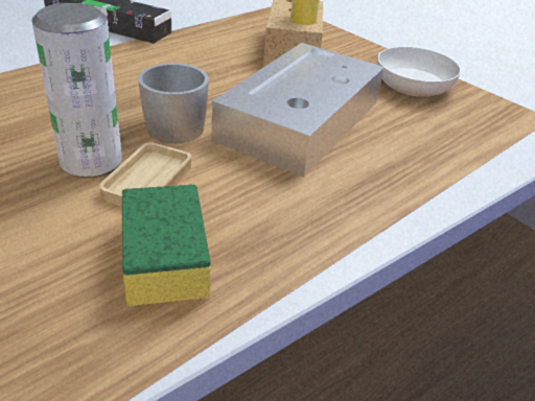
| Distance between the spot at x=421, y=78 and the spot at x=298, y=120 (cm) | 24.5 centimeters |
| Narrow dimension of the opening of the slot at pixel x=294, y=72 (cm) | 2.6 centimeters |
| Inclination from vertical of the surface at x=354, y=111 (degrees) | 0° |
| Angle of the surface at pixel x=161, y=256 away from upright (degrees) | 90° |
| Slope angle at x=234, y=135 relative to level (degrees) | 90° |
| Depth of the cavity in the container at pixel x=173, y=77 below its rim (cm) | 4.8 centimeters |
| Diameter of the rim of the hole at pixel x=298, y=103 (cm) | 2.1 centimeters |
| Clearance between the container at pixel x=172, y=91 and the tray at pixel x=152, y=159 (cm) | 1.8 centimeters |
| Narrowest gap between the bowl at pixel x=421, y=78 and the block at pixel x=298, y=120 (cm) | 2.2 centimeters |
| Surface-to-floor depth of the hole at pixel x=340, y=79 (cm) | 0.6 centimeters |
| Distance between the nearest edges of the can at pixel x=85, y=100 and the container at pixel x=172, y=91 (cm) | 3.5 centimeters |
